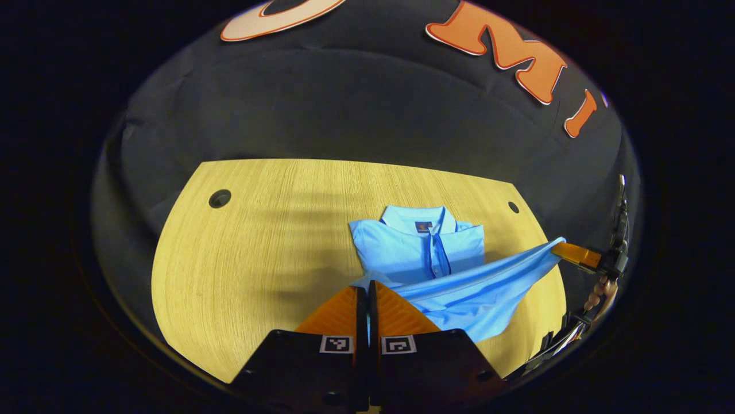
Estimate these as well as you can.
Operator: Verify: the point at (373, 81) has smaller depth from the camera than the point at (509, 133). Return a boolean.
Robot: true
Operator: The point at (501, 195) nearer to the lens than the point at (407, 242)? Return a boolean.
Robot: false
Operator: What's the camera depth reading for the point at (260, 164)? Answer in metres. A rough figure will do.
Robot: 0.41 metres
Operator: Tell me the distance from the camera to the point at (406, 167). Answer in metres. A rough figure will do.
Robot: 0.50 metres
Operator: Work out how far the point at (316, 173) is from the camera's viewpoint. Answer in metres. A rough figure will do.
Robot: 0.42 metres
